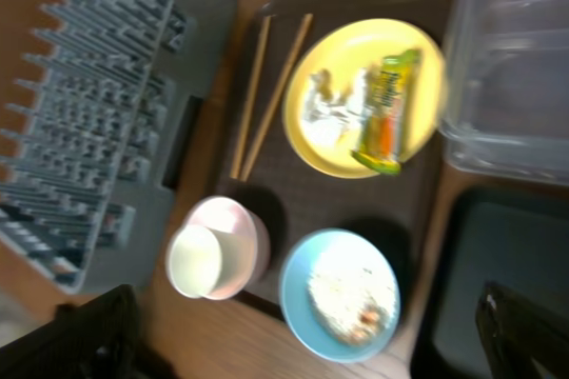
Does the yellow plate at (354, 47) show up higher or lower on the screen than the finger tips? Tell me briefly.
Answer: In the picture, the yellow plate at (354, 47) appears higher than the finger tips.
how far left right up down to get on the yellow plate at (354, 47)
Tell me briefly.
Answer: The offset is 2.4 inches right and 2.1 inches up.
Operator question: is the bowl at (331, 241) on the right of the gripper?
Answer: Yes.
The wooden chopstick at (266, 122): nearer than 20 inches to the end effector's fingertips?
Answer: Yes.
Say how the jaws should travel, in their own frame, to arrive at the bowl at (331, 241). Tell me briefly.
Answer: You'd move 1.2 inches right, 5.1 inches down and 9.2 inches forward.
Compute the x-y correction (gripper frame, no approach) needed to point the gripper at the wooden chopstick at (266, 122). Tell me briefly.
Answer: The gripper should go 2.0 inches left and 1.6 inches down.
